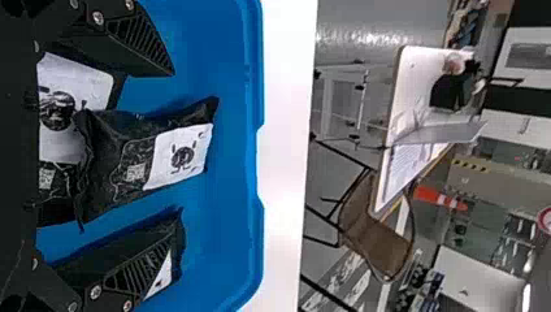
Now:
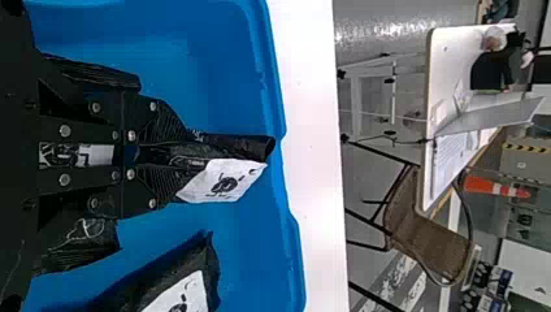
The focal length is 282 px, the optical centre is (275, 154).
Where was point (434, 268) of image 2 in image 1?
[378, 266]
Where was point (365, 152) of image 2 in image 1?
[329, 152]
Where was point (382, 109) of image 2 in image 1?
[350, 113]
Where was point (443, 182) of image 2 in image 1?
[395, 188]
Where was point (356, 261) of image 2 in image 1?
[309, 255]
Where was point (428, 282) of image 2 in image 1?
[371, 280]
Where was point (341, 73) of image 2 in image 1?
[316, 73]
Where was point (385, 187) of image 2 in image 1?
[343, 188]
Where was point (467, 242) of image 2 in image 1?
[409, 245]
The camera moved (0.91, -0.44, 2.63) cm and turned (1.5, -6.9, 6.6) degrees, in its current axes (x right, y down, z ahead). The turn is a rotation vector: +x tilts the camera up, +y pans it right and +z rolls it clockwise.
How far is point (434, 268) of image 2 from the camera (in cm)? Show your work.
In image 1: (378, 266)
Lens distortion: small
Without the rotation = (378, 266) rotated by (-1.5, 6.9, -6.6) degrees = (434, 266)
Shift in y = 266 - 268 = -2 px, too small to triangulate
Estimated depth: about 156.9 cm
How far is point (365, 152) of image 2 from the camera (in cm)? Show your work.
In image 1: (329, 152)
Lens distortion: small
Without the rotation = (329, 152) rotated by (-1.5, 6.9, -6.6) degrees = (365, 151)
Shift in y = 151 - 152 = -1 px, too small to triangulate
Estimated depth: about 207.6 cm
